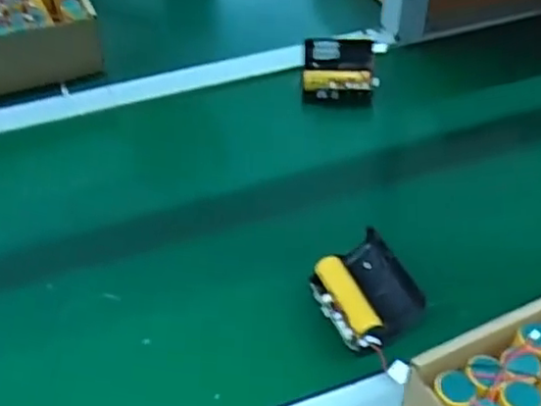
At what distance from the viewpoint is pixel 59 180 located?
3.281ft

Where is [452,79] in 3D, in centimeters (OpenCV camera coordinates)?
(22.7, -15.4, 81.0)

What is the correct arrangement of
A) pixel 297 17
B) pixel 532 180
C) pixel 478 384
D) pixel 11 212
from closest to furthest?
pixel 478 384 → pixel 532 180 → pixel 11 212 → pixel 297 17

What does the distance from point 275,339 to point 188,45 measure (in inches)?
24.61

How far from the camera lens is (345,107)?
723 millimetres

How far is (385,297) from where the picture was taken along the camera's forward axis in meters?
0.483

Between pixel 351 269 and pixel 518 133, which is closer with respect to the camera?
pixel 351 269

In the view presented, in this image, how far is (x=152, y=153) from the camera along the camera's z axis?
1.091m

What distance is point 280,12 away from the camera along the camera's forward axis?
106.1 centimetres

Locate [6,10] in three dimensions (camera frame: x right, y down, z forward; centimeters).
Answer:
(-29.9, -21.8, 70.9)

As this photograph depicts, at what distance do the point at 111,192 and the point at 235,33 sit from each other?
33.8 centimetres

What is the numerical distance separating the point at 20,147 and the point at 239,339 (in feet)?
1.785

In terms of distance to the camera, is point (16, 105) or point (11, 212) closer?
point (16, 105)

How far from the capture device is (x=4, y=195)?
935mm

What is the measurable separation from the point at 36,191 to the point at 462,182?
0.648m

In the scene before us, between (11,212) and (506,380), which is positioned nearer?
(506,380)

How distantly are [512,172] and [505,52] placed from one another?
236mm

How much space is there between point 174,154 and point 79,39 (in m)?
0.411

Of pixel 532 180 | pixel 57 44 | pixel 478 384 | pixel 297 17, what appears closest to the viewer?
pixel 478 384

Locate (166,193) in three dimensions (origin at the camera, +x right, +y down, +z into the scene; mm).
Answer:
(-186, -17, 1132)

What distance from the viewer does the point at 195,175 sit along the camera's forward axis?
1.137 m

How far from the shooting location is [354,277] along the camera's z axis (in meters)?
0.501

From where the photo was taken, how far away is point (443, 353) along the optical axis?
375 mm
